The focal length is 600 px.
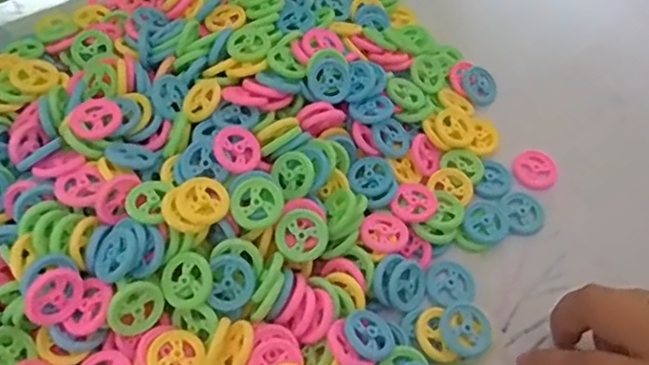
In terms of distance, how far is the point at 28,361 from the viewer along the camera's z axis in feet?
1.060

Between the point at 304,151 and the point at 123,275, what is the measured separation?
124 millimetres

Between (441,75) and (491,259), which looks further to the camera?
(441,75)

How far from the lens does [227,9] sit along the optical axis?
434 millimetres

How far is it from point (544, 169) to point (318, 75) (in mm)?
170

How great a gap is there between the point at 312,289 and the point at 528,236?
151 mm

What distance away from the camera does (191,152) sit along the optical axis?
14.41 inches

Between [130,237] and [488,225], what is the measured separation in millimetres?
218

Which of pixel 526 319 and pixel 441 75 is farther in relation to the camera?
pixel 441 75

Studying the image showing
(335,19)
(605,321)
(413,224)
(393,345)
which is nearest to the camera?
(605,321)

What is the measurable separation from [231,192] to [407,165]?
0.125 metres

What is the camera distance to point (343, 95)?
39.9 cm

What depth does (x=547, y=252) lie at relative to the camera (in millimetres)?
400

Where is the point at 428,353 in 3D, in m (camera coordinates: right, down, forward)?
(0.058, 0.094, 0.350)

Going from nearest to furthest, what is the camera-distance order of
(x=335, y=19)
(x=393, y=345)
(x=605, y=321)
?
(x=605, y=321) < (x=393, y=345) < (x=335, y=19)

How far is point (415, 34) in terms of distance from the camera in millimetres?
471

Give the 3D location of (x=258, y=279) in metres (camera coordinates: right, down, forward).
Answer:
(-0.037, 0.053, 0.346)

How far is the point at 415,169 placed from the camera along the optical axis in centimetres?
40.9

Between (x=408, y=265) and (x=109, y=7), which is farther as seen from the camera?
(x=109, y=7)

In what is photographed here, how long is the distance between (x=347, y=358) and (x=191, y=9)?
27.7 cm

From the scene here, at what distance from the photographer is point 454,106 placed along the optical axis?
1.432 feet

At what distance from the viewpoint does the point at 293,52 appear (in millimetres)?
405

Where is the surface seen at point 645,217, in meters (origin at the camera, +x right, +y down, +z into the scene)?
(0.217, 0.022, 0.411)
